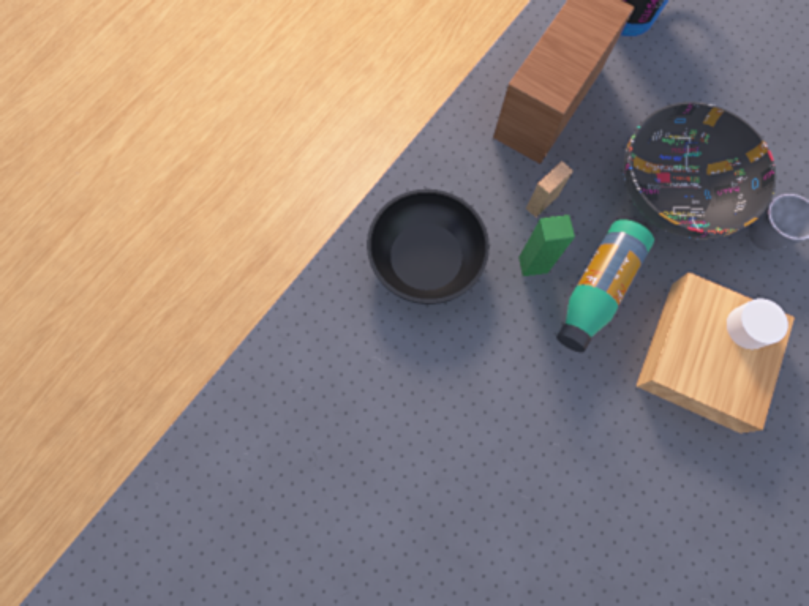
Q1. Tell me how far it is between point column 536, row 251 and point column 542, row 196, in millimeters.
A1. 72

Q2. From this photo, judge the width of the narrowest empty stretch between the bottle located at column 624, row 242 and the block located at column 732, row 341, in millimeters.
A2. 41

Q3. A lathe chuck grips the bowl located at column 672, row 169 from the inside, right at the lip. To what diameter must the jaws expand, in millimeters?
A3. 142

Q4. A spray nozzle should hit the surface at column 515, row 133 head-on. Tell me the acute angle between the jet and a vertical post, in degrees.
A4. 90

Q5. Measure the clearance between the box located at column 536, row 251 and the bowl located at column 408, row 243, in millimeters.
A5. 36

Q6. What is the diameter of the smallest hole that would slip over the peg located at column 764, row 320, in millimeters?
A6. 41

